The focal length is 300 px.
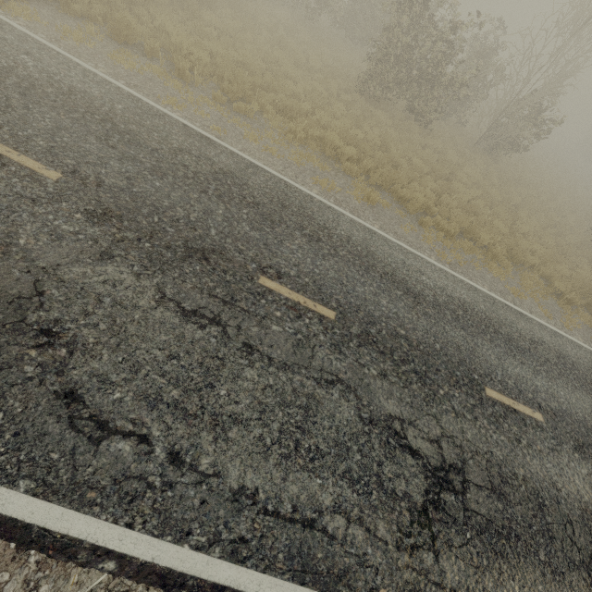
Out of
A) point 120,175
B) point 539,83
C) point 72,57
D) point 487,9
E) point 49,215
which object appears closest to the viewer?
point 49,215

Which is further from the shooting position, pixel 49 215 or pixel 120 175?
pixel 120 175

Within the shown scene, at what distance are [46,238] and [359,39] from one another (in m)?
23.9

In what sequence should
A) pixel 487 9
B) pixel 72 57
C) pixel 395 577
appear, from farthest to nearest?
pixel 487 9 → pixel 72 57 → pixel 395 577

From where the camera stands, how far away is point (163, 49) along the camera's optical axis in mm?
9445

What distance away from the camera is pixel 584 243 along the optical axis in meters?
16.1

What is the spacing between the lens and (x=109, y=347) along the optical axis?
11.8ft

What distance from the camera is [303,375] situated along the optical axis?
444 cm

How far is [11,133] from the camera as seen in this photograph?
4.73 m

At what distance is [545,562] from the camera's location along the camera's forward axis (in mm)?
4371

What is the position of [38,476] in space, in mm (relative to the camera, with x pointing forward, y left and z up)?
(2787, 2426, -1703)

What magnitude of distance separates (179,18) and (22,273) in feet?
41.8

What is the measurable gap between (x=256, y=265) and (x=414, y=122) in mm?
16156

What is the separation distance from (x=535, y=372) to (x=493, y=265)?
4029mm

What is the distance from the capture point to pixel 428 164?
13.1 m

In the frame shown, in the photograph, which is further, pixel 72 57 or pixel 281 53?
pixel 281 53

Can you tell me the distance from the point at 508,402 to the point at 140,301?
7.02 m

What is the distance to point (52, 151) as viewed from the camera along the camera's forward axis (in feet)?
16.0

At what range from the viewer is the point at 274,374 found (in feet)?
14.0

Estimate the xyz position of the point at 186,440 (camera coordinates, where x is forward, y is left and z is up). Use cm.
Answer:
(340, 126, -166)

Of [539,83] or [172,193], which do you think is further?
[539,83]

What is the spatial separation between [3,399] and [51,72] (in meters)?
6.76

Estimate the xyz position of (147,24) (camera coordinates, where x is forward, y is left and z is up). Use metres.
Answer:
(9.70, 4.86, 8.89)
